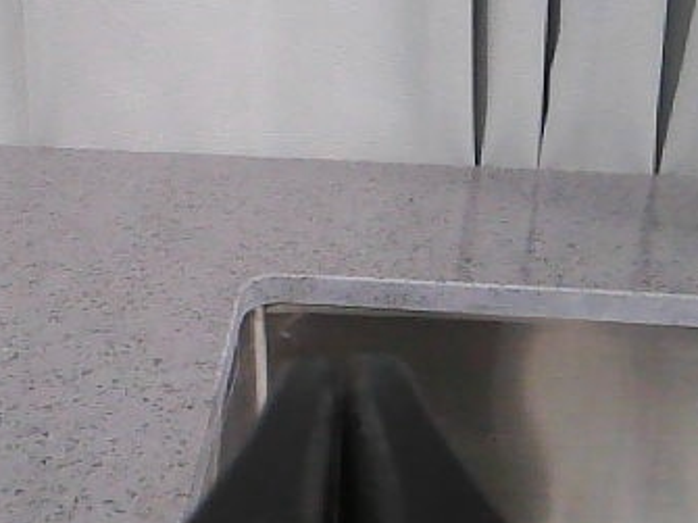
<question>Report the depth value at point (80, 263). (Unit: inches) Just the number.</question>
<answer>18</answer>
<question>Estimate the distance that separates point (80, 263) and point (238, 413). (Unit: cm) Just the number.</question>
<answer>13</answer>
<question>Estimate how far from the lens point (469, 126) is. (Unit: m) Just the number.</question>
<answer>0.61</answer>
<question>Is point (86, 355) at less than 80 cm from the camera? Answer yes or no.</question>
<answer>yes</answer>
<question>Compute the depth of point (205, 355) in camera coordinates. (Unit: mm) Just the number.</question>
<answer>398</answer>
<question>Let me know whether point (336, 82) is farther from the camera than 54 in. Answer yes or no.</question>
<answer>no</answer>
